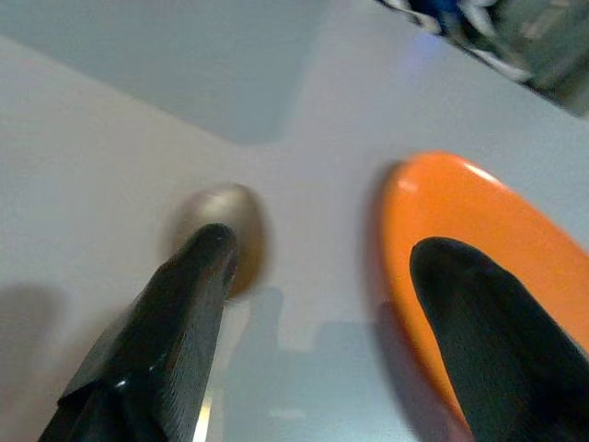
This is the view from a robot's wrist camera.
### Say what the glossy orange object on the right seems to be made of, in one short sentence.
It seems to be made of smooth, shiny plastic.

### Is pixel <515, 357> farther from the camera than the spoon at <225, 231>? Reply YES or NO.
NO

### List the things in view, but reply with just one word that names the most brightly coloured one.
plate

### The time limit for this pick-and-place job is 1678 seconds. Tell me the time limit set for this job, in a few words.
1678 seconds

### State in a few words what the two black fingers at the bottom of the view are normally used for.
gripping and picking up objects

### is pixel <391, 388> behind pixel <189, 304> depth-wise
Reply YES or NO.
YES

